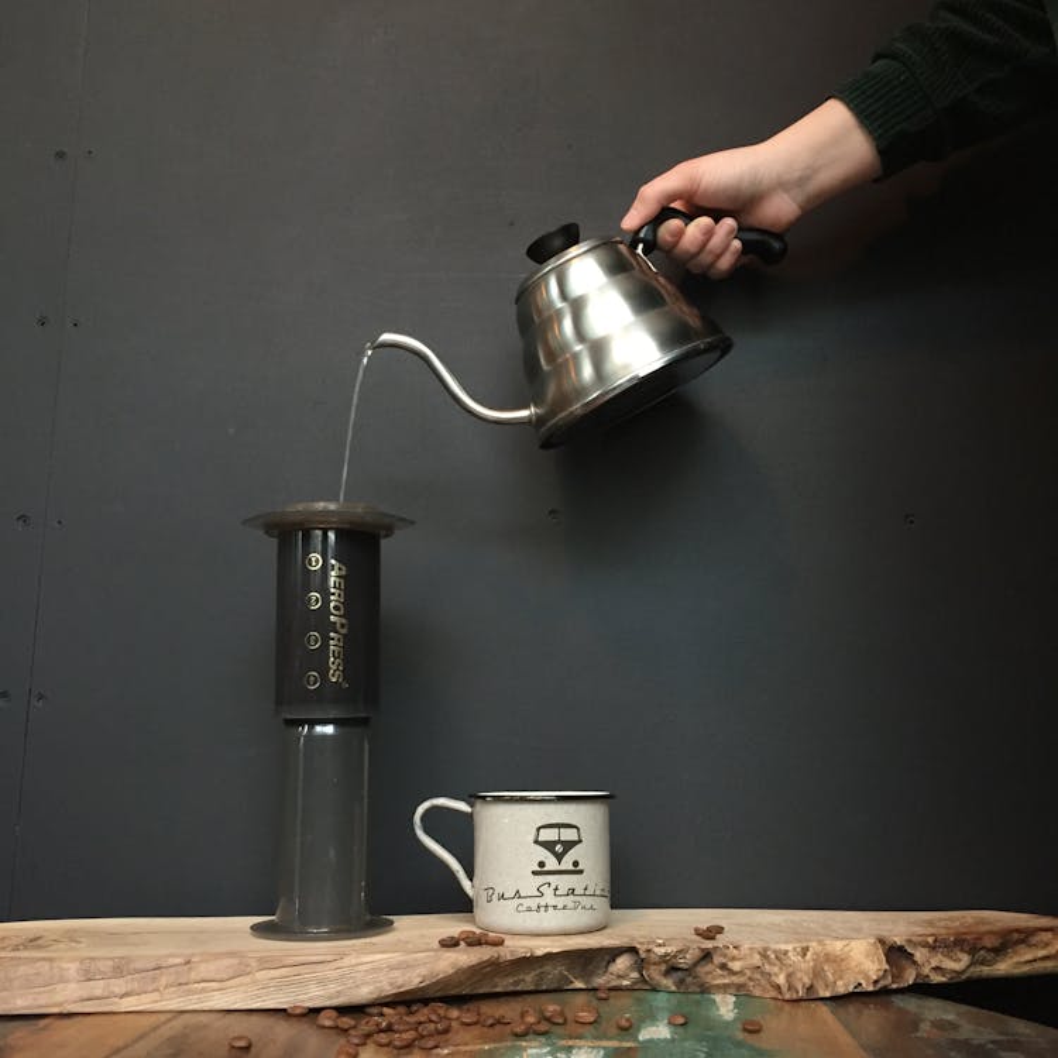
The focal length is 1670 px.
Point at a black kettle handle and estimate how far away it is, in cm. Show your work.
Position in the image: (745, 236)
Edge pixels: (641, 227), (785, 244)
Apparent size = √((785 - 641)² + (244 - 227)²) = 145 px
True size ≈ 9.9 cm
Distance = focal length × true size / apparent size = 1670 × 9.9 / 145 = 114.0 cm
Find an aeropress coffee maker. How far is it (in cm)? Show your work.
Position in the image: (325, 713)
Edge pixels: (320, 937), (329, 501)
Apparent size = √((329 - 320)² + (937 - 501)²) = 436 px
True size ≈ 26.6 cm
Distance = focal length × true size / apparent size = 1670 × 26.6 / 436 = 101.9 cm
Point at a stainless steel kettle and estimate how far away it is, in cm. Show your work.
Position in the image: (600, 332)
Edge pixels: (450, 394), (783, 253)
Apparent size = √((783 - 450)² + (394 - 253)²) = 362 px
True size ≈ 22.9 cm
Distance = focal length × true size / apparent size = 1670 × 22.9 / 362 = 105.6 cm
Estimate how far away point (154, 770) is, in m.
1.127
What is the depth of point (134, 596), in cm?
115.0
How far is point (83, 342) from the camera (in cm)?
118.6
